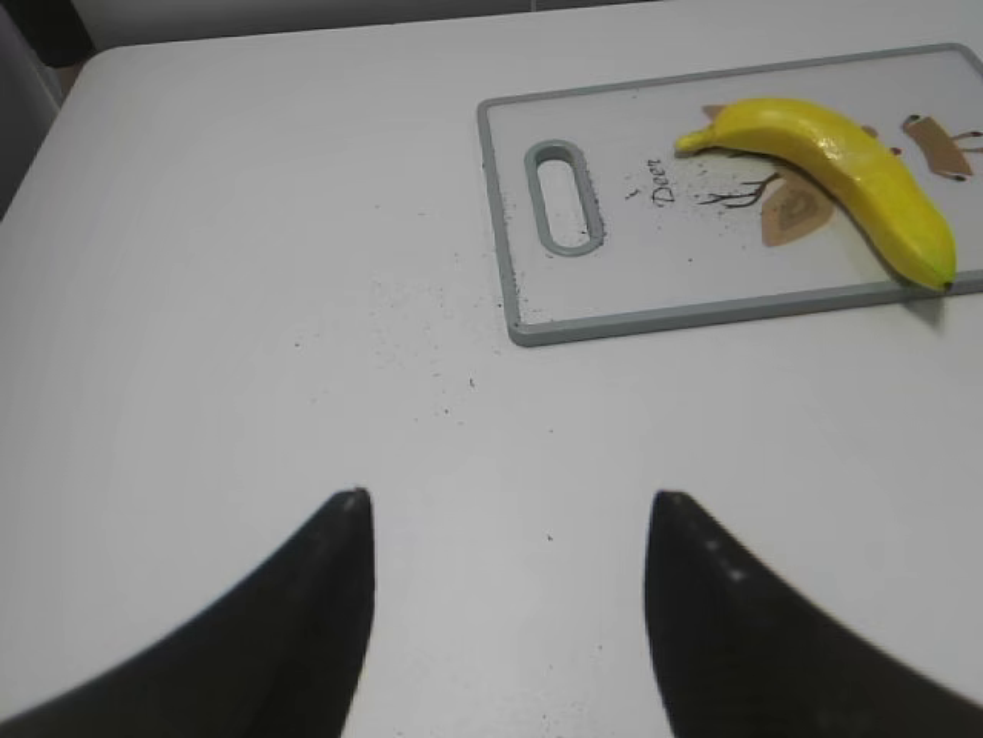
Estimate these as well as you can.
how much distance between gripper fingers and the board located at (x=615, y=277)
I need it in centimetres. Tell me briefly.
33.6 centimeters away.
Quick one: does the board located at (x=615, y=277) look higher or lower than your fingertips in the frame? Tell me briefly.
The board located at (x=615, y=277) is higher in the frame.
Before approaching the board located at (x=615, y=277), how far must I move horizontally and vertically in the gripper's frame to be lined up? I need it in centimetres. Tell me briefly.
It's 6.7 centimeters right and 4.6 centimeters down.
